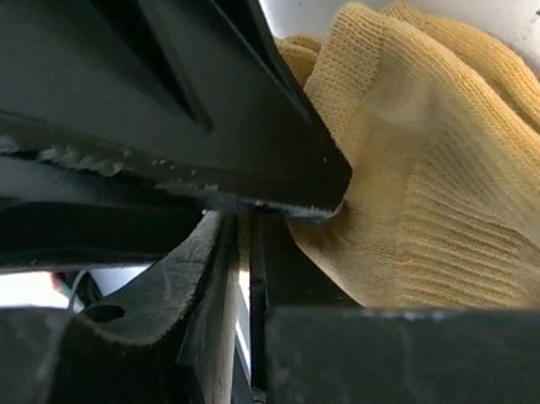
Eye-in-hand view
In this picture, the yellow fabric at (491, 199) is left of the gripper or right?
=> Right.
